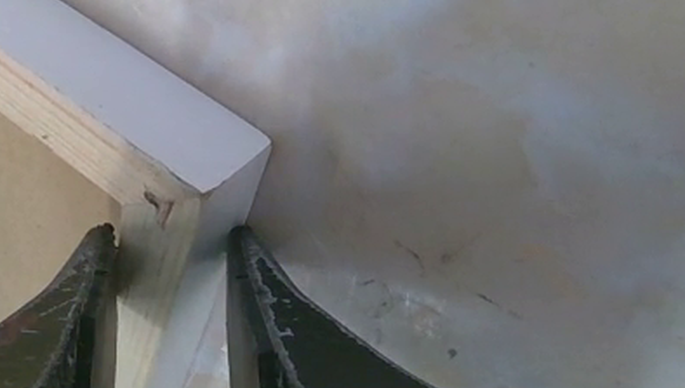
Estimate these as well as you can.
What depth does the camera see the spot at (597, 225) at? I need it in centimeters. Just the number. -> 11.3
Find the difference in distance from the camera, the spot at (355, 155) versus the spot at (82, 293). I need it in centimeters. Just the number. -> 2.6
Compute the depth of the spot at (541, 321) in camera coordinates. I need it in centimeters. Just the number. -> 12.6
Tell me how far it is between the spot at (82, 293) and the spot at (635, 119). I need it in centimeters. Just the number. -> 7.6
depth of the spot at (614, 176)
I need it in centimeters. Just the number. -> 10.8
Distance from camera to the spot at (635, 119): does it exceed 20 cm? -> no
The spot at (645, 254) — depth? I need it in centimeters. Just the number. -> 11.2
